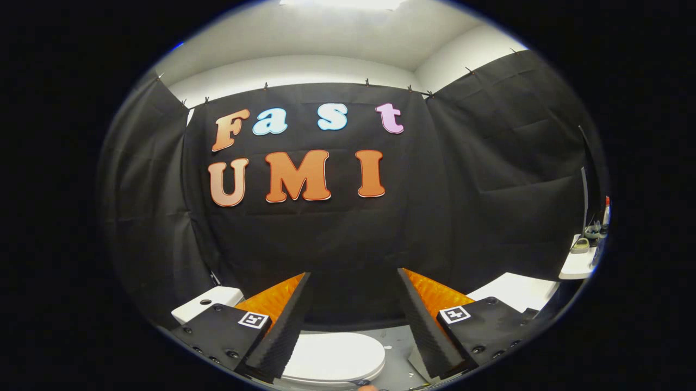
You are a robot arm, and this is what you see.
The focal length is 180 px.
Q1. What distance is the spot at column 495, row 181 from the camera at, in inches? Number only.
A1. 33.9

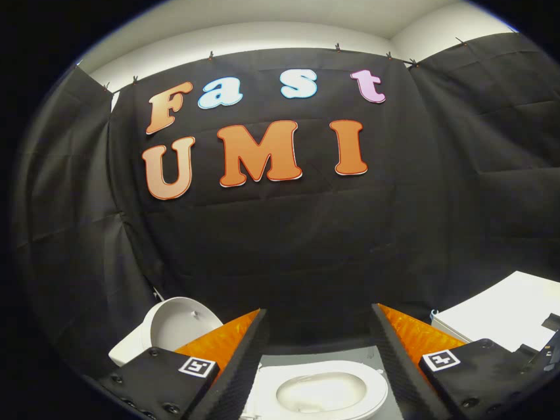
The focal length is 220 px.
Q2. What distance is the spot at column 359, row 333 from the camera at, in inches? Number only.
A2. 40.6

